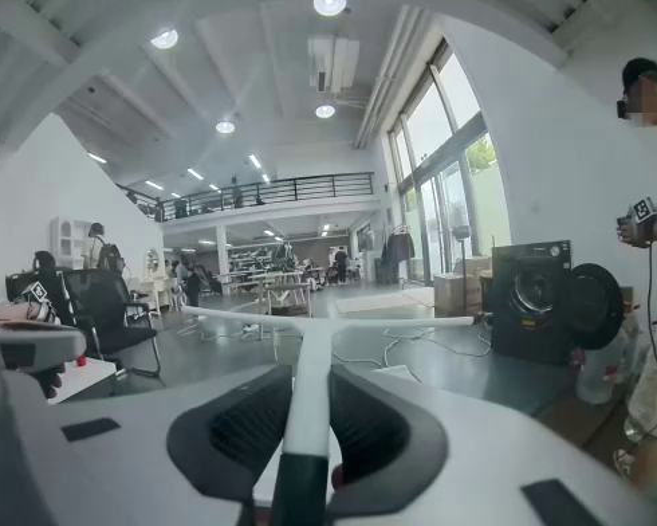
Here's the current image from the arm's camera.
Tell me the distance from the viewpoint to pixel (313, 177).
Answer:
About 19.7 ft.
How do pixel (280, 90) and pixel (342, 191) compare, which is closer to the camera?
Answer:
It looks like pixel (280, 90) is nearer.
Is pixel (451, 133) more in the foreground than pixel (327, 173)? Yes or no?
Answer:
yes
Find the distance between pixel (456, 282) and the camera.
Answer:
Around 7.9 ft.
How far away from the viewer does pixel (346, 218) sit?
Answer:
I'd estimate 20.8 ft.
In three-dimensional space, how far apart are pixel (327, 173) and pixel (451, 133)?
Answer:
The distance is about 12.5 ft.
